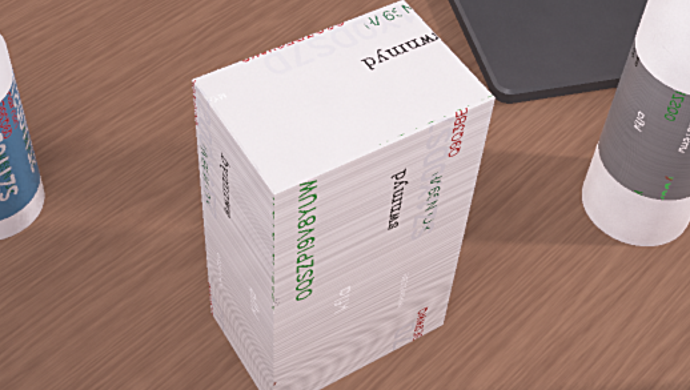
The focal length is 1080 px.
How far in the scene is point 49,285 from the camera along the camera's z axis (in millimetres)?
541

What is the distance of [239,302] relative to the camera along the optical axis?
0.478 meters

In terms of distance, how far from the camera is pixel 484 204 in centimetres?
58.7

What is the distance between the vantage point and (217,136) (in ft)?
1.332

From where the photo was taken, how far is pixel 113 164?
0.591m

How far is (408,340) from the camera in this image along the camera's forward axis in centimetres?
52.7

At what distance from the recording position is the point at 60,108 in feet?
2.016

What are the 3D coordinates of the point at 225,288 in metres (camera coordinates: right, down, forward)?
(-0.054, 0.042, 0.489)

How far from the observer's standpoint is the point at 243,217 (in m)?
0.419

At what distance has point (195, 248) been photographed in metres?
0.559

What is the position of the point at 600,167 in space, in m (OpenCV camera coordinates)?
(0.133, -0.015, 0.560)
